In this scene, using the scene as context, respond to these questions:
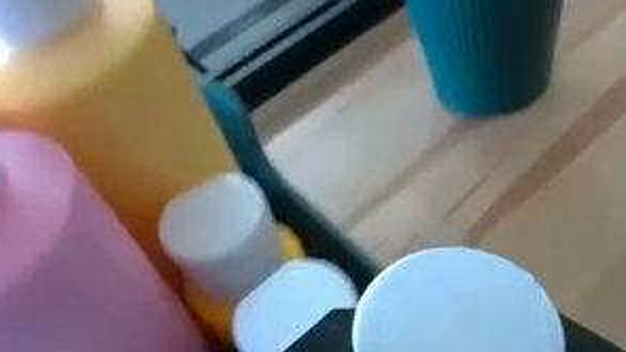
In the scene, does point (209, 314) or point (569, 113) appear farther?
point (569, 113)

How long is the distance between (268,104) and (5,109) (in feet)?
0.671

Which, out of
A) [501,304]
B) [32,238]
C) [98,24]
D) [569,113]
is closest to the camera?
[501,304]

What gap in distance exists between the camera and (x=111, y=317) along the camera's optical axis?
141 millimetres

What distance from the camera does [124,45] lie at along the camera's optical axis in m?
0.163

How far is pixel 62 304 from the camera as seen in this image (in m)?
0.130

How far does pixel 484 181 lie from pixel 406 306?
0.209 m

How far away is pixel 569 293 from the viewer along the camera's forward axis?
24.0 centimetres

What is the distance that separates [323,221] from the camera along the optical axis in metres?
0.223

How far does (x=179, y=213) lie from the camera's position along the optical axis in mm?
172

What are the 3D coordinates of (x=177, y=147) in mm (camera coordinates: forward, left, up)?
(180, 34, 7)

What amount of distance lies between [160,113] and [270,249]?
0.139ft

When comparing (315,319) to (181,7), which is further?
(181,7)

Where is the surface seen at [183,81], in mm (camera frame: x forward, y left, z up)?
(182, 32, 24)

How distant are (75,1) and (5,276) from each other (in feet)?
0.223

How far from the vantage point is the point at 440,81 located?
0.311m

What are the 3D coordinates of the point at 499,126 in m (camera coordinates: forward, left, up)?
(0.304, -0.084, 0.022)

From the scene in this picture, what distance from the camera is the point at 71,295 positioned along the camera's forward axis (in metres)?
0.132

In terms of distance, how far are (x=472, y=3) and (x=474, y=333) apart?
0.199 m

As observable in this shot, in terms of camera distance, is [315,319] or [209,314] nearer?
[315,319]

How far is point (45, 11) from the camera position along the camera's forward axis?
0.514ft

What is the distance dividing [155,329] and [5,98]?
0.060 metres

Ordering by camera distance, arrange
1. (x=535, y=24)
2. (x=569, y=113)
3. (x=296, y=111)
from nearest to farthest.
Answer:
(x=535, y=24)
(x=569, y=113)
(x=296, y=111)
